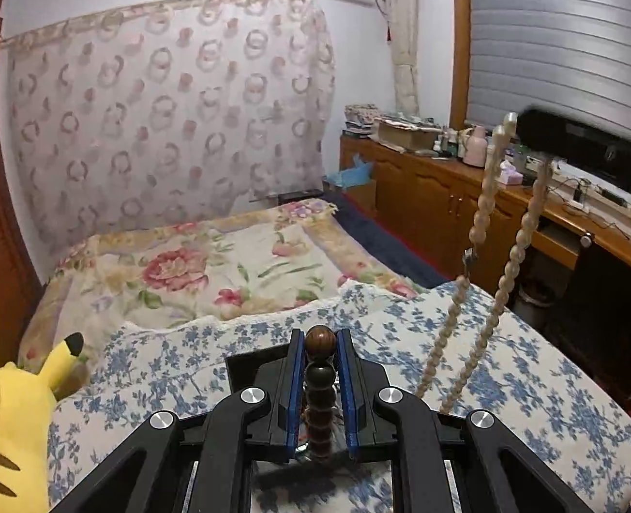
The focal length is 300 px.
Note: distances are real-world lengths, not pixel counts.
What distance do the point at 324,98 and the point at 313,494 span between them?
2.222 metres

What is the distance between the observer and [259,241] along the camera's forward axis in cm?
118.7

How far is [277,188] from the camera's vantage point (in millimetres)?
2151

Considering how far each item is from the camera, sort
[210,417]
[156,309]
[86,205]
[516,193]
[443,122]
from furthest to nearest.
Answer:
1. [443,122]
2. [86,205]
3. [516,193]
4. [156,309]
5. [210,417]

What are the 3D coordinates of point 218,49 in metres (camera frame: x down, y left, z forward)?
(-1.327, 0.622, 1.495)

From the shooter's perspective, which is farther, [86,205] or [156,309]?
[86,205]

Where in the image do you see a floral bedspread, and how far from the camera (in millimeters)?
(225, 269), 1012 millimeters

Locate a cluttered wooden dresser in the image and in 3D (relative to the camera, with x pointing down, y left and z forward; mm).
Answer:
(443,177), at (-429, -684, 1459)

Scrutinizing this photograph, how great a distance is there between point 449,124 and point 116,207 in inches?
90.28

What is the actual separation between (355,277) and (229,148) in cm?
139.5

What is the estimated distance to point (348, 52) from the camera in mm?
1865

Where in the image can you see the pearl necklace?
(512, 264)

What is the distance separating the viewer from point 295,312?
30.88 inches

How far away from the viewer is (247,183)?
2.041 metres

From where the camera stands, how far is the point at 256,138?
6.260 ft

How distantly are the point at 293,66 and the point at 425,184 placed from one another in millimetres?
1202

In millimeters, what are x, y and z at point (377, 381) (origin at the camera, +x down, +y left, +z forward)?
(40, -20, 88)

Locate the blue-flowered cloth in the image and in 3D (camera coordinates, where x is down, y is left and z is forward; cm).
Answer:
[516,390], at (16.6, -25.1, 28.3)

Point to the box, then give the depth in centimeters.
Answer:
[245, 366], 28.2 centimeters

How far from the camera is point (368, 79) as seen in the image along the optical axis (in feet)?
6.679

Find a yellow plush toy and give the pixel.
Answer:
(7,424)

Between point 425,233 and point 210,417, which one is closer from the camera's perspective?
point 210,417

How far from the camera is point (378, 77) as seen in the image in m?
2.044
